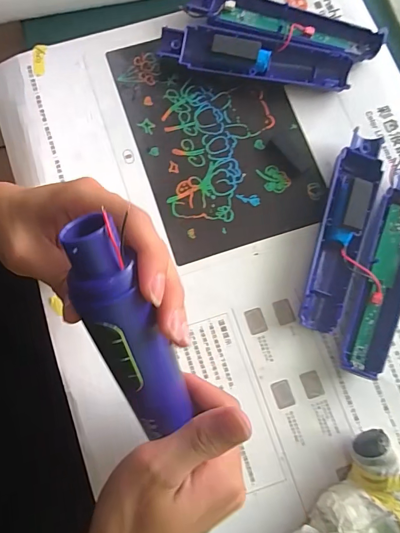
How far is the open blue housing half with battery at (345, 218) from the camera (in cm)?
30.9
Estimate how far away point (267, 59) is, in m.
0.321
